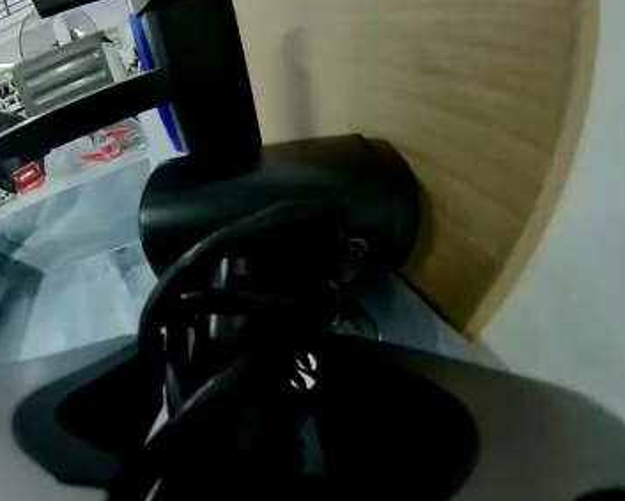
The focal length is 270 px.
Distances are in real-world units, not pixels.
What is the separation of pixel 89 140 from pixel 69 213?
81.3 cm

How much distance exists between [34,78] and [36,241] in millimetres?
1046

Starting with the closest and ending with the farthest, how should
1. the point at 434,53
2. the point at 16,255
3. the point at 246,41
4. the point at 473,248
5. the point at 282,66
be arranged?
the point at 434,53
the point at 473,248
the point at 282,66
the point at 246,41
the point at 16,255

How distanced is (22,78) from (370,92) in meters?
1.42

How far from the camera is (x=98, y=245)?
1.111 feet

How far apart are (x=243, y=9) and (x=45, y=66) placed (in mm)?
1227

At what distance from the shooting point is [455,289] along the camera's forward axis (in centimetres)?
12.8

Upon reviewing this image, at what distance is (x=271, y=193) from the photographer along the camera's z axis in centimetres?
11.9

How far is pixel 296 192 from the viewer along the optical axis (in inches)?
4.48

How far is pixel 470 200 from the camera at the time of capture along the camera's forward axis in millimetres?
106

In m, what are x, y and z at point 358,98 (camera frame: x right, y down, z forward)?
(0.028, -0.080, 0.133)

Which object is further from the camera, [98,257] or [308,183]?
[98,257]

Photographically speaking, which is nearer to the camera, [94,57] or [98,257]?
[98,257]

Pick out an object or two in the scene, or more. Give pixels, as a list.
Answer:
- hair dryer [280, 206]

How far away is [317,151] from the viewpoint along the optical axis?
13.1 cm

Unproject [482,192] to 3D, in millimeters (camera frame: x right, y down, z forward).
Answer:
(67, -20, 100)

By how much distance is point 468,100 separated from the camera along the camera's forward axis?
3.43 inches

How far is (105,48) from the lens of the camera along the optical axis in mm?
712
